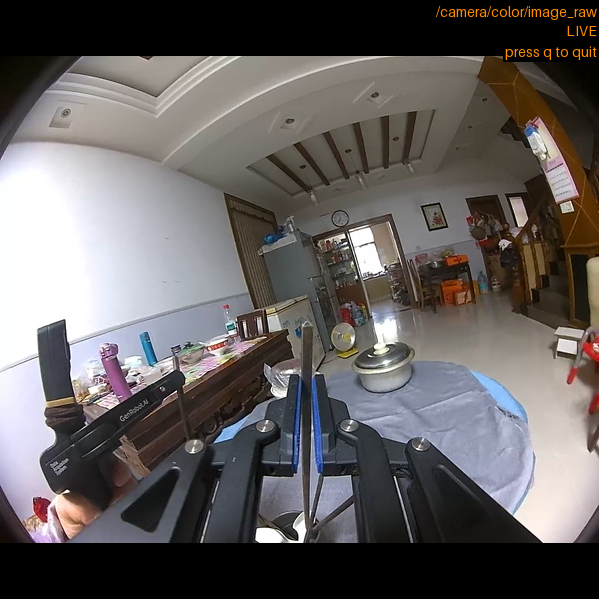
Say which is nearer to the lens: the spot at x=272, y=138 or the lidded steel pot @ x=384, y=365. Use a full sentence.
In this photo, of the spot at x=272, y=138 and the lidded steel pot @ x=384, y=365, the one closer to the camera is the lidded steel pot @ x=384, y=365.

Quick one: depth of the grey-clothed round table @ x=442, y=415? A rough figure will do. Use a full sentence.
The photo places the grey-clothed round table @ x=442, y=415 at a depth of 0.5 m.

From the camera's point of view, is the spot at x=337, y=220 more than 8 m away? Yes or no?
No

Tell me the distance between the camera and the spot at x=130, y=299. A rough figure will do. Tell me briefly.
The spot at x=130, y=299 is at a depth of 1.3 m.

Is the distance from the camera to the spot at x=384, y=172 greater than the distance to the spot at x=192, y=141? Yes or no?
Yes

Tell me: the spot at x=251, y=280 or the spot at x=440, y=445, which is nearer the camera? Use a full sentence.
Of the two, the spot at x=251, y=280 and the spot at x=440, y=445, the one nearest the camera is the spot at x=440, y=445.

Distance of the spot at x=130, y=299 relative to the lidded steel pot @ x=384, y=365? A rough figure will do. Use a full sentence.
As the crow flies, the lidded steel pot @ x=384, y=365 to the spot at x=130, y=299 is 1.7 m.

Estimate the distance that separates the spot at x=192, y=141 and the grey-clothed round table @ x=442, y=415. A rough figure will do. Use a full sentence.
The 3D distance between the spot at x=192, y=141 and the grey-clothed round table @ x=442, y=415 comes to 2.6 m.

